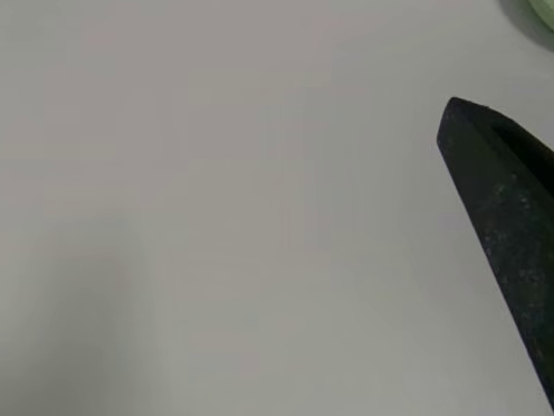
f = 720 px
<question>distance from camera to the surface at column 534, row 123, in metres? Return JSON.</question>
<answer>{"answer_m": 0.304}</answer>
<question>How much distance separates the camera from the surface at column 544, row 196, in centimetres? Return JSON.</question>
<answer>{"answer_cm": 10.4}</answer>
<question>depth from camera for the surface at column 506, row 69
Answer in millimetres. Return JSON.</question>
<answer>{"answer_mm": 314}</answer>
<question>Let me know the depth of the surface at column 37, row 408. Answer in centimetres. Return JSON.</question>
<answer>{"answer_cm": 22.8}</answer>
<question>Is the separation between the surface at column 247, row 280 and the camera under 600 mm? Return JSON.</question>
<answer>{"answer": true}</answer>
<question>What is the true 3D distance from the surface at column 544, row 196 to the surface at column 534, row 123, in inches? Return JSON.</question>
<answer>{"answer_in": 8.3}</answer>
